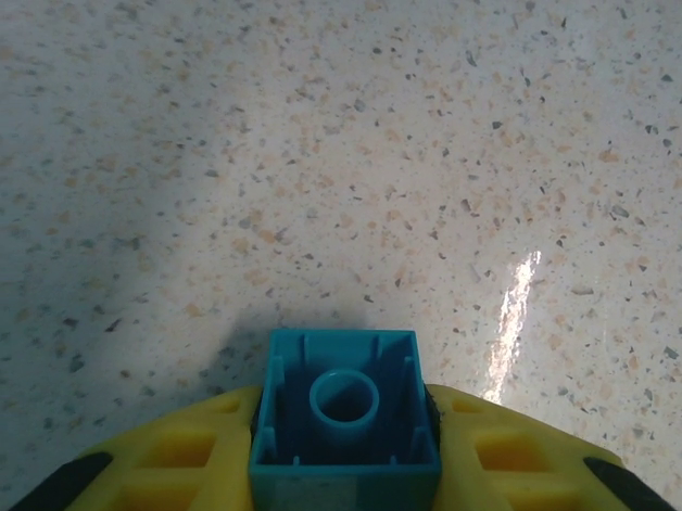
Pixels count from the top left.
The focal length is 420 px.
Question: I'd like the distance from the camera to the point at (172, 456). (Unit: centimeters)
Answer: 6.5 centimeters

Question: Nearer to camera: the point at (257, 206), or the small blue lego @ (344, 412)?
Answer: the small blue lego @ (344, 412)

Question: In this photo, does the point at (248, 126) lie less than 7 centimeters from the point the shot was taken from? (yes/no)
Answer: no

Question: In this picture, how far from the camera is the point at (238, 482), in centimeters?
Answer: 5.8 centimeters

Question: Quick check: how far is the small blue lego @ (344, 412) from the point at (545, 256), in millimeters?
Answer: 70 millimeters

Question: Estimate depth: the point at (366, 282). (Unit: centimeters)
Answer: 11.1 centimeters

